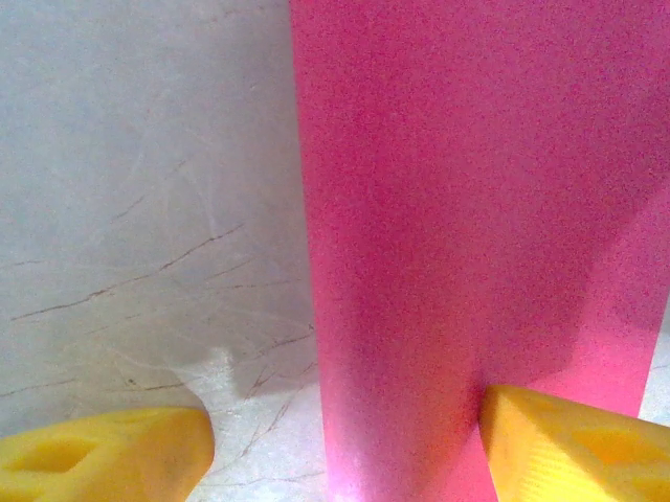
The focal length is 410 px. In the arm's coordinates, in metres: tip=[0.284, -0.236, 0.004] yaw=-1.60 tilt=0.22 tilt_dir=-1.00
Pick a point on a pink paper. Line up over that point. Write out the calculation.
Pink paper: at (485, 140)
Spot straight below the gripper: (332, 407)
Gap right in the picture: about 0.026 m
Gap up in the picture: about 0.058 m
Picture right, in the arm's axes = (cos(yaw), sin(yaw)) = (cos(-1.60), sin(-1.60)) = (-0.029, -1.000)
Picture up, in the arm's axes = (-sin(yaw), cos(yaw)) = (1.000, -0.029)
Move = gap right * picture right + gap up * picture up = 0.026 * (-0.029, -1.000) + 0.058 * (1.000, -0.029) = (0.057, -0.028) m
New position = tip + move = (0.284, -0.236) + (0.057, -0.028) = (0.341, -0.264) m
Distance to move = sqrt(0.057^2 + (-0.028)^2) = 0.064 m
Lined up before the move (within 0.02 m)? 0.064 >= 0.02, so no
